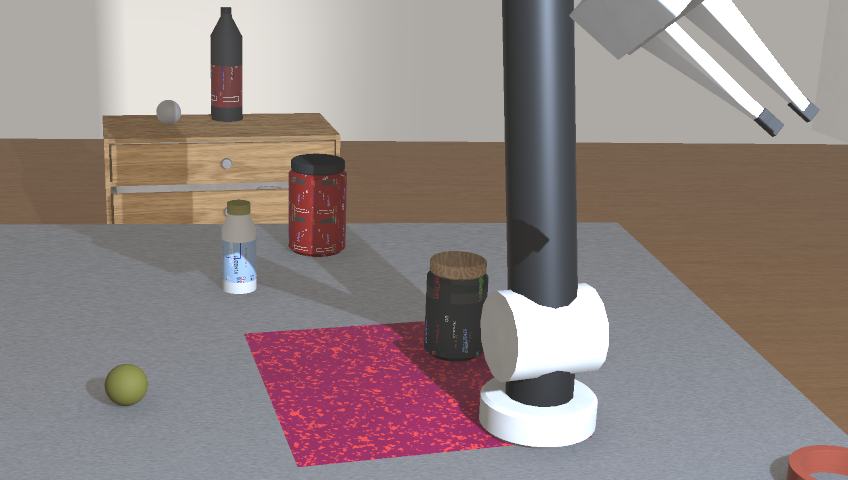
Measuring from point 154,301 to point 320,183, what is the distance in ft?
0.986

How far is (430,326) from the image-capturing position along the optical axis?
1355mm

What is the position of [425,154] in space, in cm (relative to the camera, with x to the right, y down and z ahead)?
(0.7, -40.6, 564.4)

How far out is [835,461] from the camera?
3.703 ft

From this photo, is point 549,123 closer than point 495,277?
Yes

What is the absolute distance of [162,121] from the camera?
3.239m

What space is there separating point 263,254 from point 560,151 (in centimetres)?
69.2

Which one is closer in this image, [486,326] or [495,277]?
[486,326]

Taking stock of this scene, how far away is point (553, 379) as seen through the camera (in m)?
1.159

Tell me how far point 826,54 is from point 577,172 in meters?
1.943

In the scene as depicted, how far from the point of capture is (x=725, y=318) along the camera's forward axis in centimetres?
364.2

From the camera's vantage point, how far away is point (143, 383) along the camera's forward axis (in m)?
1.202

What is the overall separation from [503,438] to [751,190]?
4.296m

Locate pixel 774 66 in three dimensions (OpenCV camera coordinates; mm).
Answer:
(224, -111, 761)

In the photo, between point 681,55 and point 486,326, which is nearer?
point 681,55

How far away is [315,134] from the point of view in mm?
3208

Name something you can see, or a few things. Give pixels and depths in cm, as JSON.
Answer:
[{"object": "jar", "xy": [455, 305], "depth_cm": 133.2}]

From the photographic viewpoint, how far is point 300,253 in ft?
5.611
